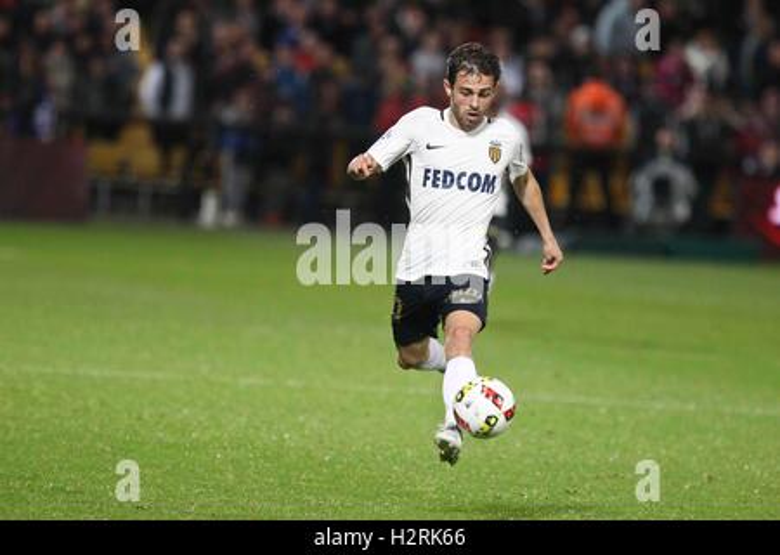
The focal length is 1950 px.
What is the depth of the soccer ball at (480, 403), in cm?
895.3
